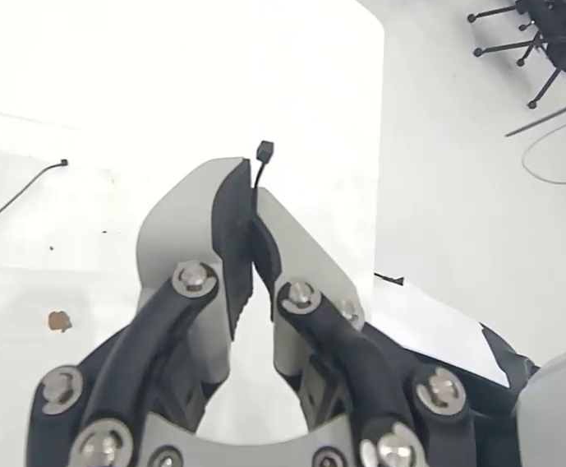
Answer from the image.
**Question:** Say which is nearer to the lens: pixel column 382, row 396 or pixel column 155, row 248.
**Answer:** pixel column 382, row 396

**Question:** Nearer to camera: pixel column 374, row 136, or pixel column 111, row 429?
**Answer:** pixel column 111, row 429

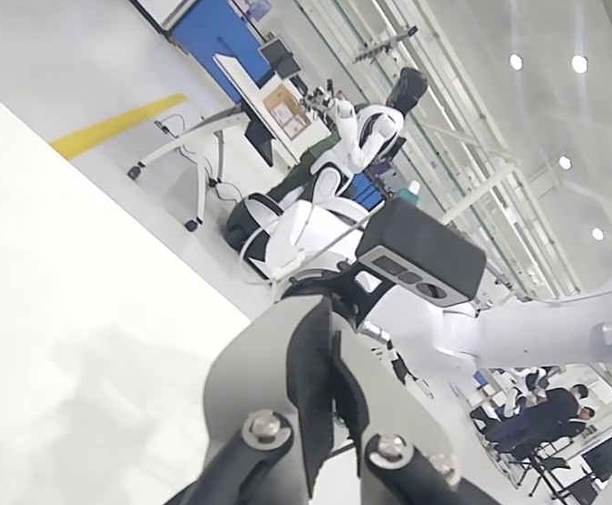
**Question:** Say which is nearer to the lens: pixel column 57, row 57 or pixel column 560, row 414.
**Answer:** pixel column 57, row 57

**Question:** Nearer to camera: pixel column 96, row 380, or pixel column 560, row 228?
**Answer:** pixel column 96, row 380

